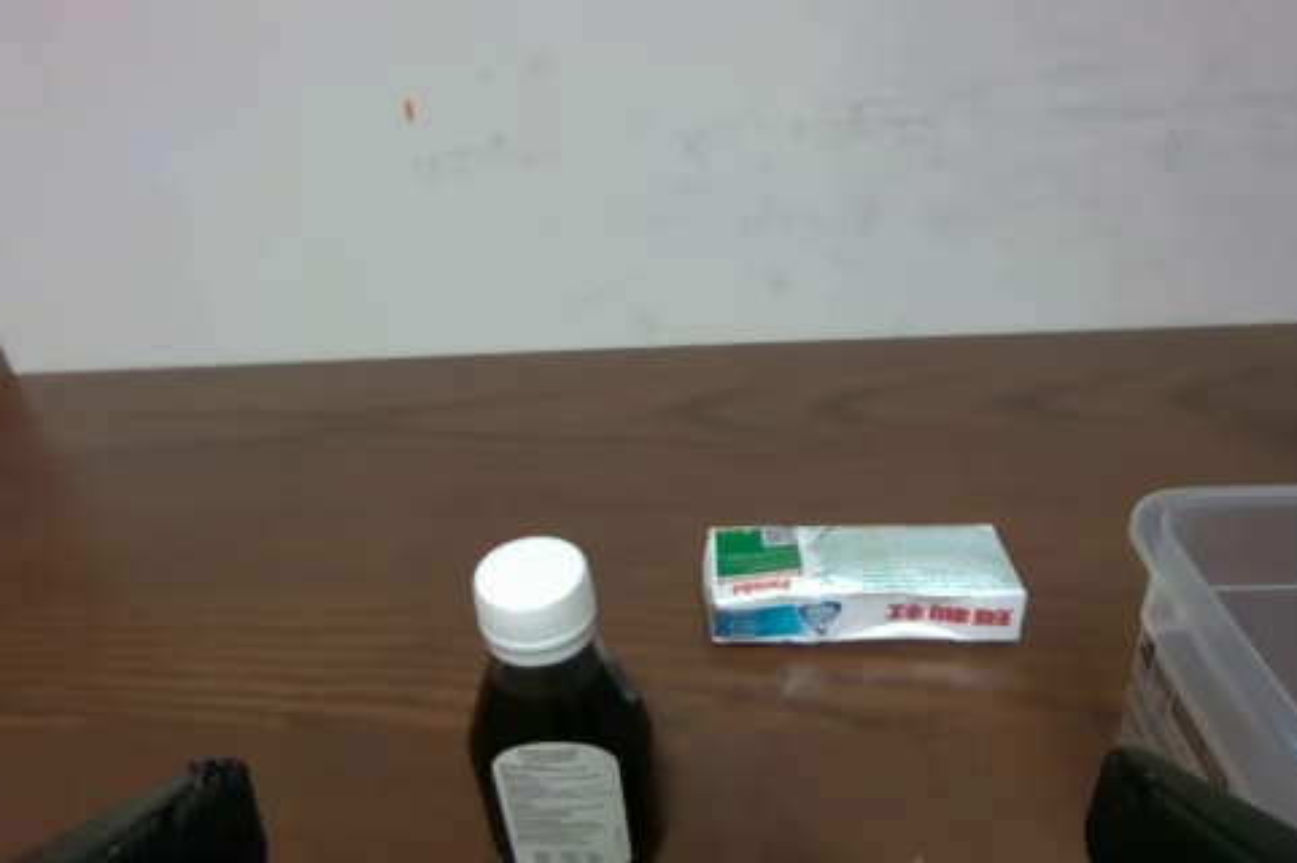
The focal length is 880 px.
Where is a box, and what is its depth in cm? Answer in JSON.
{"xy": [812, 583], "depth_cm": 33.5}
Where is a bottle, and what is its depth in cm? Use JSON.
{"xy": [559, 737], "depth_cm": 23.3}
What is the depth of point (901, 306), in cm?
57.9
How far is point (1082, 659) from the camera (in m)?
0.332
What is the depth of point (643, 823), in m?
0.262
